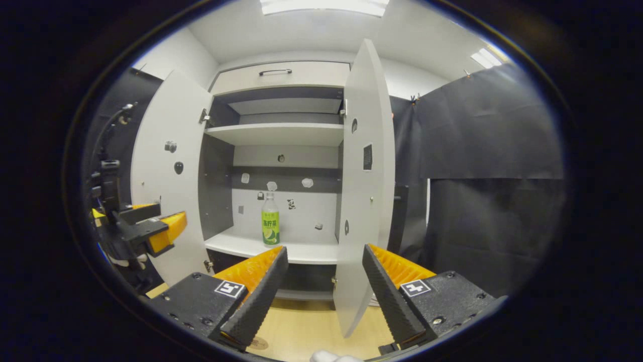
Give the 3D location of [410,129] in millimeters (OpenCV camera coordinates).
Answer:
(634, -450, 977)

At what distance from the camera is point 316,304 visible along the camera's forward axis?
1.663ft

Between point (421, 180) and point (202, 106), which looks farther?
point (421, 180)

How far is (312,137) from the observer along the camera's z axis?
55.2 cm

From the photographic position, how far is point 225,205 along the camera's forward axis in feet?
1.958

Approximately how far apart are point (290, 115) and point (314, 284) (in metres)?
0.875

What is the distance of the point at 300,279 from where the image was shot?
1.919 feet

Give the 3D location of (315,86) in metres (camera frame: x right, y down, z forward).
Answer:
(-0.025, -0.383, 0.454)

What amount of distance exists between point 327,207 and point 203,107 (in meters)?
0.652

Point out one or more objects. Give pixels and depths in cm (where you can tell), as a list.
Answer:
- round tan coaster (258, 343)
- bottle (270, 221): 51.8 cm

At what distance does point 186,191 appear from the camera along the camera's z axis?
1.137ft

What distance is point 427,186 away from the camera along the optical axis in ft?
3.227

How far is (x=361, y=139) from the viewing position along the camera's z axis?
263 millimetres

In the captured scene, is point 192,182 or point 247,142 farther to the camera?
point 247,142

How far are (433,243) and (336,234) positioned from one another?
71.8 cm

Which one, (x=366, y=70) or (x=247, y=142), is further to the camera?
(x=247, y=142)

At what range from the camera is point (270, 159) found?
26.00 inches

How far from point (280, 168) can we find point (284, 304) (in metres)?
0.689
